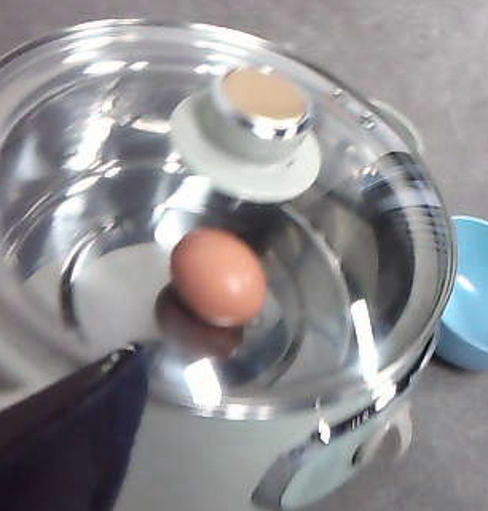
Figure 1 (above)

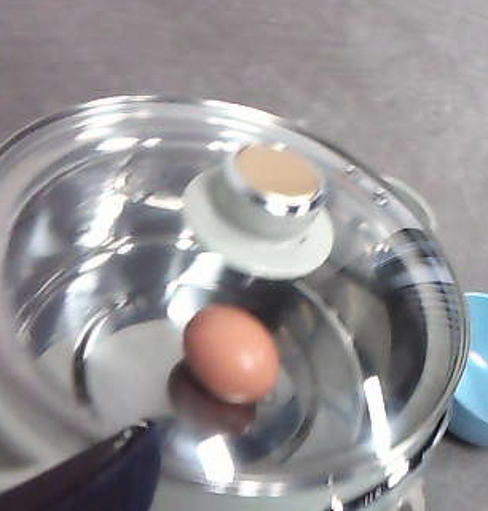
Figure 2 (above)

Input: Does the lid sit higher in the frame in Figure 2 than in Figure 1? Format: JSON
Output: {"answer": "no"}
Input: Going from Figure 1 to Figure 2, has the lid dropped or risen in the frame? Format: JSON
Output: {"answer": "dropped"}
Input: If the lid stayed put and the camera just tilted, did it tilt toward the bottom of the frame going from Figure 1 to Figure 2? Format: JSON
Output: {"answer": "no"}
